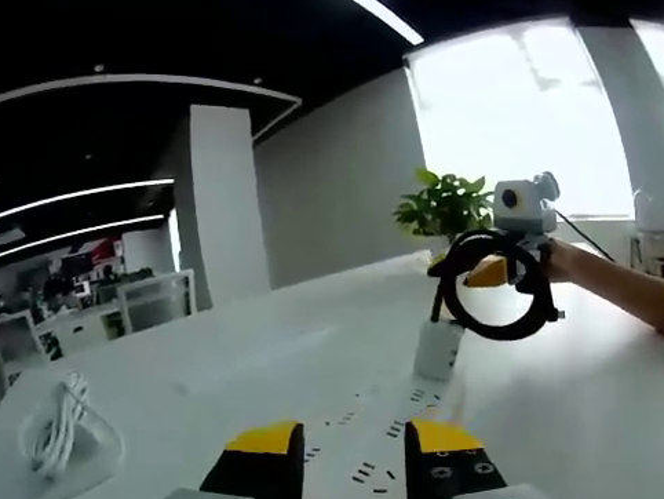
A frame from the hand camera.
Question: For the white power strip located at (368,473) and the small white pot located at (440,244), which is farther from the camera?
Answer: the small white pot

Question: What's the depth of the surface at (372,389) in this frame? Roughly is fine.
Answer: 9 in

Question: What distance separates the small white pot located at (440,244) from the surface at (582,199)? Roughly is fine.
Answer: 63 in

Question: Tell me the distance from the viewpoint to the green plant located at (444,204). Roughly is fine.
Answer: 36 in

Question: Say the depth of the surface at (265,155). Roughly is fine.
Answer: 146 in

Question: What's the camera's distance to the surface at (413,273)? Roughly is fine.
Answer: 40 in

